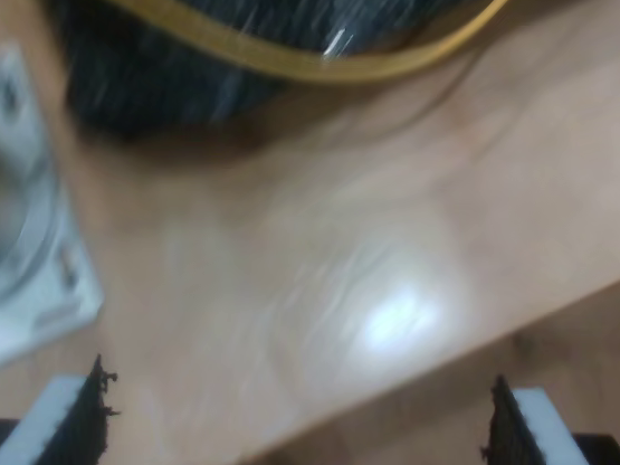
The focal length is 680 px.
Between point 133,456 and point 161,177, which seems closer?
point 133,456

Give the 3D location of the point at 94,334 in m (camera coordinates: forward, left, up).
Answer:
(0.373, 0.118, -0.056)

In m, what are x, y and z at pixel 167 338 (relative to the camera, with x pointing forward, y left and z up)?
(0.370, 0.078, -0.057)

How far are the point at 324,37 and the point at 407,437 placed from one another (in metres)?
0.625

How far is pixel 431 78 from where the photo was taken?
1.310 ft

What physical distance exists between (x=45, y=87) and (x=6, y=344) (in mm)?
150

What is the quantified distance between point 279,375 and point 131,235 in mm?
114

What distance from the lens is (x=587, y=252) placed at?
375mm

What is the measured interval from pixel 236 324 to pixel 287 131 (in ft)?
0.375

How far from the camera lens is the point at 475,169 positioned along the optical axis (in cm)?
38.7

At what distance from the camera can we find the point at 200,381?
0.364 metres

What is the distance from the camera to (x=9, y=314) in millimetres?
379

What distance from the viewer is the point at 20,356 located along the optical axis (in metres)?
0.373

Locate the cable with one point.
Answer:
(272, 60)

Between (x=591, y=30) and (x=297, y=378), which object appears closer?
(x=297, y=378)

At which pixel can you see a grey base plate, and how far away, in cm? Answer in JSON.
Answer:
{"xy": [3, 244], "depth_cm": 39.8}

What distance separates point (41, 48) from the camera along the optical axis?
0.407 metres

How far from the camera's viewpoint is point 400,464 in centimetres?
86.1
